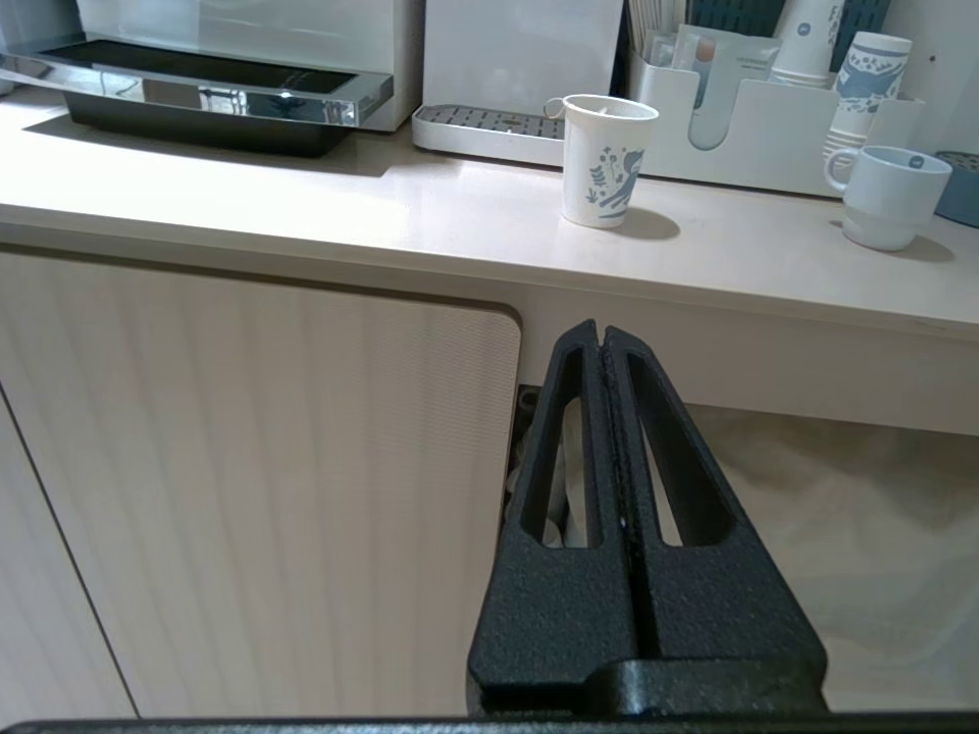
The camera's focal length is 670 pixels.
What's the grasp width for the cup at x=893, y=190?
9.2 cm
